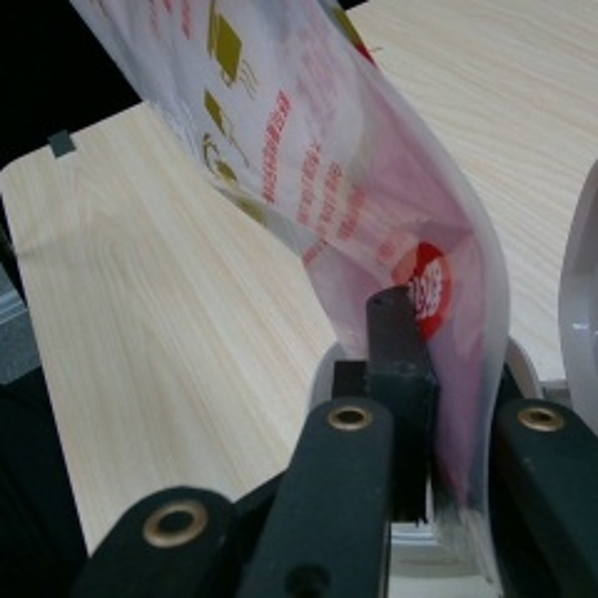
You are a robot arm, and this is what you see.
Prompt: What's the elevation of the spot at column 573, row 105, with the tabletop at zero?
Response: 0.0cm

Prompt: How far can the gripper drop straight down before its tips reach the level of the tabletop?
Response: 16.4cm

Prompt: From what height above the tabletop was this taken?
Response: 25.6cm

